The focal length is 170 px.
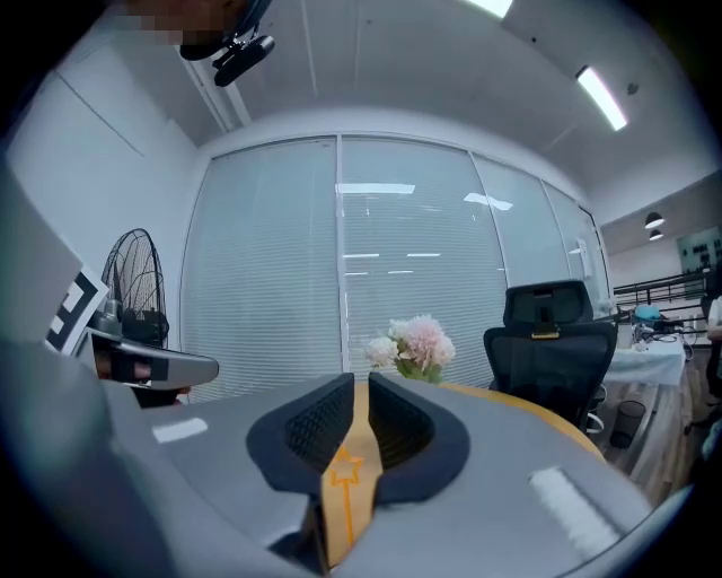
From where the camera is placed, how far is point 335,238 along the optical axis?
93.2cm

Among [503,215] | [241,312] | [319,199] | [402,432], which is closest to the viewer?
[402,432]

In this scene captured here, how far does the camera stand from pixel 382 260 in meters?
0.93

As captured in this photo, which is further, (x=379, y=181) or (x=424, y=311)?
(x=379, y=181)

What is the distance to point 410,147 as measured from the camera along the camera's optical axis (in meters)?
1.09

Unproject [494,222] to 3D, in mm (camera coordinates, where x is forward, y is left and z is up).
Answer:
(1043, -1008, 495)

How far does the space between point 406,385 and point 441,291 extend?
0.95m

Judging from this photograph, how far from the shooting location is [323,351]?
843 millimetres

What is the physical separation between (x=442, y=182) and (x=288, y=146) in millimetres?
1190

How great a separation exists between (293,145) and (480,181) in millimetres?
1503

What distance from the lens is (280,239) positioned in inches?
35.98

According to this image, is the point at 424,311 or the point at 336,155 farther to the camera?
the point at 336,155

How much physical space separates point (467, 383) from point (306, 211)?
1.42 metres

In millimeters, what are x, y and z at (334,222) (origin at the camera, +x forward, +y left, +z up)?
(946, 150, 381)

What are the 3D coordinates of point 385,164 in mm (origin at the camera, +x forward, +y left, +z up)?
(1038, -174, 874)

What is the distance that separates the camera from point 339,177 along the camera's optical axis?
99.0cm

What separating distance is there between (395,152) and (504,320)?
4.225ft

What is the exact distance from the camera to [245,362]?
2.632 ft

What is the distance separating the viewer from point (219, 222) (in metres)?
0.91

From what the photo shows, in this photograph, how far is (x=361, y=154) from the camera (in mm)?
1041

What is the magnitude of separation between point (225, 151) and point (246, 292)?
127.8 cm

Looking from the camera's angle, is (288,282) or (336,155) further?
(336,155)

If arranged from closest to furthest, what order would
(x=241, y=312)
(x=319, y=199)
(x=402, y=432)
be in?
(x=402, y=432), (x=241, y=312), (x=319, y=199)
